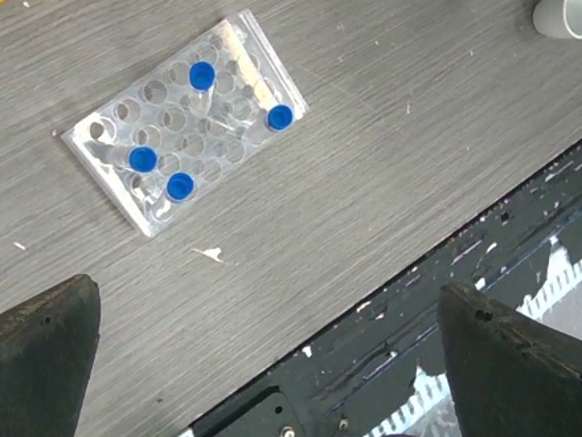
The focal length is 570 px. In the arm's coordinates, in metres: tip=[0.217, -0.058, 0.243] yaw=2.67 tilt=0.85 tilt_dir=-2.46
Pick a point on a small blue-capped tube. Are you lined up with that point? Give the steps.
Small blue-capped tube: at (278, 118)
Going straight down, the gripper lands at: (116, 209)
Offset right in the picture ≈ 0.074 m
Offset up in the picture ≈ 0.052 m
Picture right, in the arm's axes = (cos(yaw), sin(yaw)) = (cos(2.67), sin(2.67)) = (-0.891, 0.454)
Picture up, in the arm's axes = (-sin(yaw), cos(yaw)) = (-0.454, -0.891)
Move = offset right · picture right + offset up · picture up = 0.074 · (-0.891, 0.454) + 0.052 · (-0.454, -0.891) = (-0.090, -0.013) m
New position = tip + move = (0.217, -0.058) + (-0.090, -0.013) = (0.127, -0.071) m
Distance to move = √((-0.090)² + (-0.013)²) = 0.091 m
Lined up (within 0.02 m)? 0.091 ≥ 0.02, so no
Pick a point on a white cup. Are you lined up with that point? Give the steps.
White cup: at (566, 12)
Going straight down, the gripper lands at: (116, 209)
Offset right in the picture ≈ 0.356 m
Offset up in the picture ≈ 0.148 m
Picture right, in the arm's axes = (cos(yaw), sin(yaw)) = (cos(2.67), sin(2.67)) = (-0.891, 0.454)
Picture up, in the arm's axes = (-sin(yaw), cos(yaw)) = (-0.454, -0.891)
Move = offset right · picture right + offset up · picture up = 0.356 · (-0.891, 0.454) + 0.148 · (-0.454, -0.891) = (-0.384, 0.030) m
New position = tip + move = (0.217, -0.058) + (-0.384, 0.030) = (-0.167, -0.028) m
Distance to move = √((-0.384)² + 0.030²) = 0.385 m
Lined up (within 0.02 m)? 0.385 ≥ 0.02, so no
